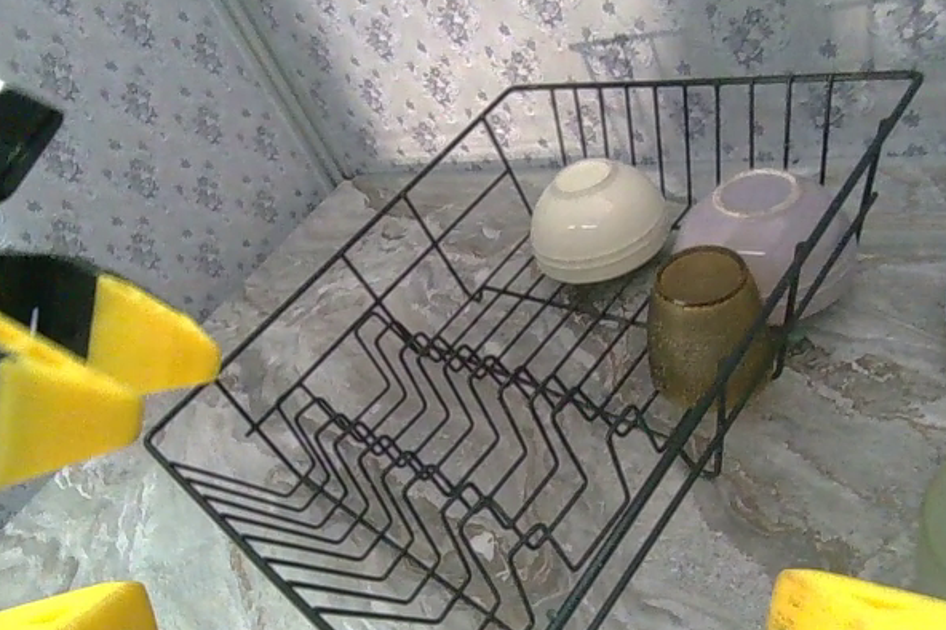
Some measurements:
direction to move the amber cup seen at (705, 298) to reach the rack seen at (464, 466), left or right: left
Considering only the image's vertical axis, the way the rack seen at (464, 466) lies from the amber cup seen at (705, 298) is down.
